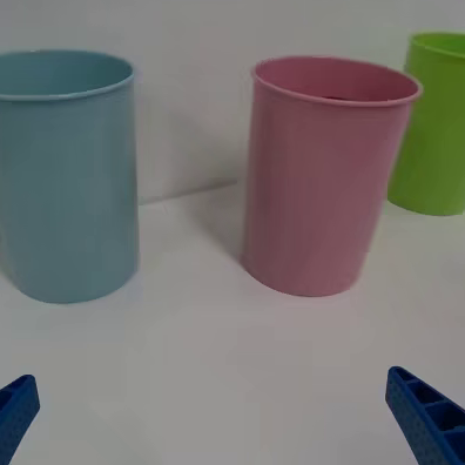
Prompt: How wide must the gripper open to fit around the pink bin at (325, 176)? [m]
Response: 0.140

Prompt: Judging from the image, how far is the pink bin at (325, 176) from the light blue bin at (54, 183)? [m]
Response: 0.245

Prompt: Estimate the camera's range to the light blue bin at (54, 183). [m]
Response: 0.409

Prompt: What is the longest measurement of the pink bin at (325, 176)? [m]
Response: 0.268

